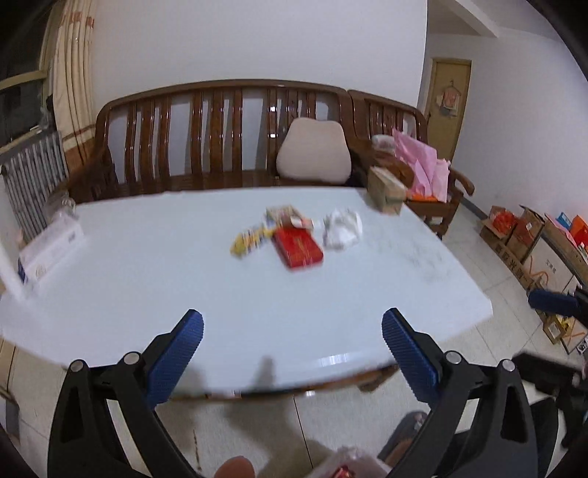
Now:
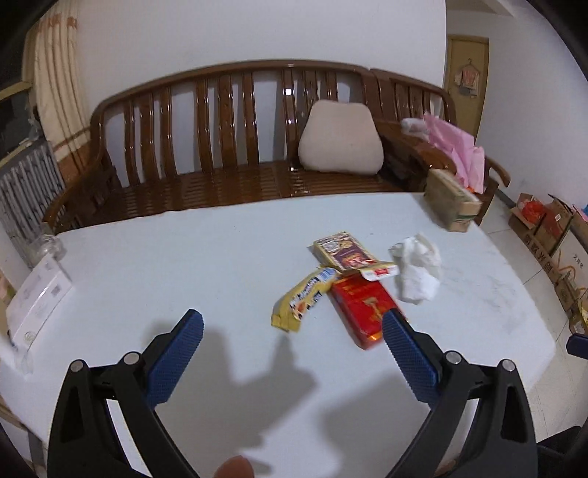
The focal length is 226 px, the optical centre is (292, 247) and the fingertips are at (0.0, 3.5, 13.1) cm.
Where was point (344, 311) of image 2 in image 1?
[280, 248]
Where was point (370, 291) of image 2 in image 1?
[297, 235]
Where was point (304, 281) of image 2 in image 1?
[254, 227]
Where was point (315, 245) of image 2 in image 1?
[267, 211]
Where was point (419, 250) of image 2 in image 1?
[342, 215]
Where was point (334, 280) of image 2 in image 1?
[275, 230]
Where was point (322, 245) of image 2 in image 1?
[271, 210]
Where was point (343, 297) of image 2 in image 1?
[280, 239]
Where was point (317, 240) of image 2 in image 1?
[268, 208]
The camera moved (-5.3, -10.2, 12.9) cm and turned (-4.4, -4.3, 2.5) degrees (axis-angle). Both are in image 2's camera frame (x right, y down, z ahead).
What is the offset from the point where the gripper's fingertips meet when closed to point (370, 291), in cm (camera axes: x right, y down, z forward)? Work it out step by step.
Match in image 1: (297, 235)
Lens distortion: small
With the camera's turn undone = (297, 235) rotated by (4.4, 4.3, -2.5) degrees = (313, 217)
Parallax in y = 217 - 291 = -74 px
Pixels from centre = 217 - 247 = -30 px
Depth = (focal length · move down - pixels from centre · move ahead) / parallax = (226 · (-10.2) - (-30) · 12.9) / (-74) = (-2305.2 - (-387)) / (-74) = -1918.2 / (-74) = 25.9 cm
Right of the camera ≈ 9.5 cm
Down from the camera ≈ 5.4 cm
Offset = (right, down, depth) - fingertips = (9.5, 5.4, 25.9) - (0.0, 3.5, 13.1) = (9.5, 1.9, 12.8) cm
Between the fingers? no
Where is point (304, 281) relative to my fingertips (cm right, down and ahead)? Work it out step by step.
Match in image 1: (254, 227)
Lens distortion: small
With the camera's turn undone = (254, 227) rotated by (4.4, 4.3, -2.5) degrees = (270, 211)
Parallax in y = 211 - 281 = -70 px
Pixels from centre = 211 - 247 = -36 px
Depth = (focal length · move down - pixels from centre · move ahead) / parallax = (226 · (-10.2) - (-36) · 12.9) / (-70) = (-2305.2 - (-464.4)) / (-70) = -1840.8 / (-70) = 26.3 cm
Right of the camera = (x - centre x) · depth / focal length = (304 - 292) · 26.3 / 226 = 1.4 cm
Down from the camera = (y - centre y) · depth / focal length = (281 - 247) · 26.3 / 226 = 4.0 cm
Offset = (right, down, depth) - fingertips = (1.4, 4.0, 26.3) - (0.0, 3.5, 13.1) = (1.4, 0.5, 13.2) cm
Between the fingers? no
